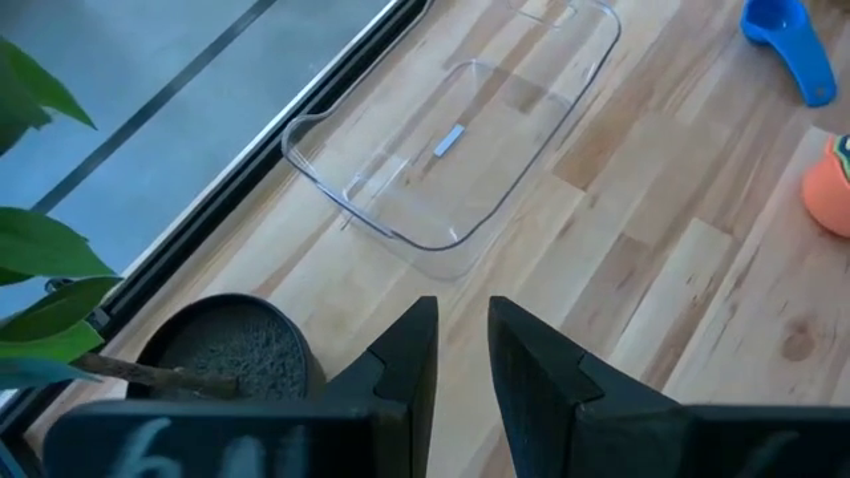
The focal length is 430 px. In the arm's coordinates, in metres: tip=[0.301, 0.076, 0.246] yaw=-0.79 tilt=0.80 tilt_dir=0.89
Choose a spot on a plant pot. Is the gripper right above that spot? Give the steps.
Plant pot: at (219, 348)
Where the gripper would land: (479, 404)
Gap right in the image ~ -0.175 m
Gap up in the image ~ 0.031 m
Image right, in the arm's axes = (cos(yaw), sin(yaw)) = (cos(-0.79), sin(-0.79)) = (0.704, -0.710)
Image up, in the arm's axes = (-sin(yaw), cos(yaw)) = (0.710, 0.704)
Move = gap right * image right + gap up * image up = -0.175 * (0.704, -0.710) + 0.031 * (0.710, 0.704) = (-0.101, 0.146) m
Target = tip + move = (0.301, 0.076) + (-0.101, 0.146) = (0.200, 0.222) m
Length of the move = sqrt((-0.101)**2 + 0.146**2) = 0.178 m
Lined up (within 0.02 m)? 0.178 >= 0.02, so no
